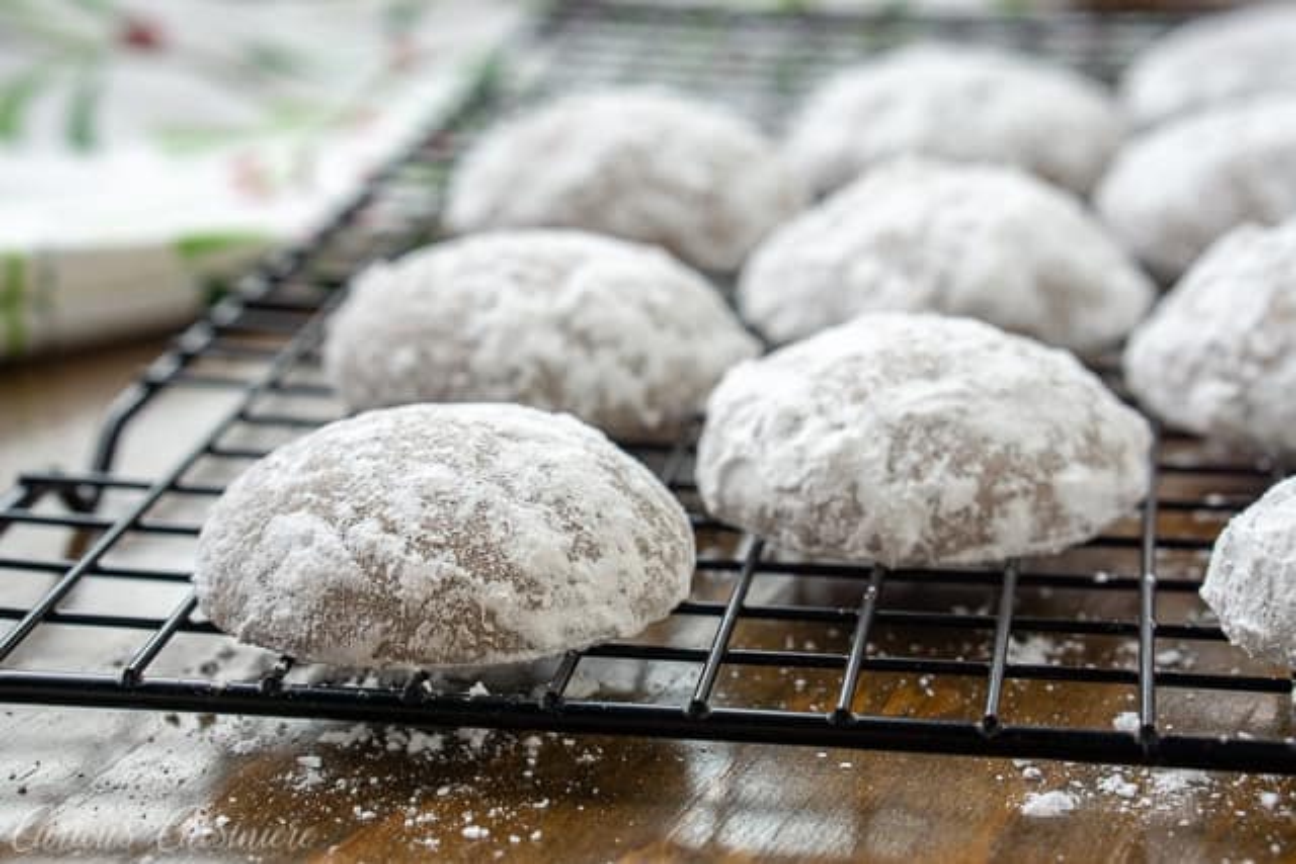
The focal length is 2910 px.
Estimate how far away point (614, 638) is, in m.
0.276
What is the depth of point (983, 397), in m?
0.305
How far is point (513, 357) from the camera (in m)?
0.338
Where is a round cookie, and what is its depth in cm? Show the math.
Location: (442, 539)
Edge pixels: (199, 551), (689, 531)
Span in the image = √((689 - 199)² + (551 - 531)²) = 490 px
Real span ≈ 4.7 cm
Distance = focal length · real span / span in the image = 2910 · 4.7 / 490 = 27.9 cm
